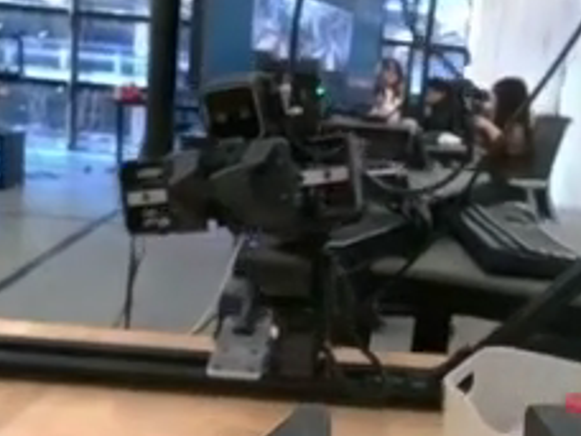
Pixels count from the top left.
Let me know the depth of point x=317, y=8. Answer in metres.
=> It's roughly 1.479m from the lens.
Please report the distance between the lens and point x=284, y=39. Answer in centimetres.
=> Somewhere near 137.8cm.
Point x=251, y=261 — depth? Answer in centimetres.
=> Depth: 76.5cm.
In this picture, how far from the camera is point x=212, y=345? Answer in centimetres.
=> Roughly 89.5cm from the viewpoint.
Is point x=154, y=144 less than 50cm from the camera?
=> No.
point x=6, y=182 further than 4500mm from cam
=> Yes.
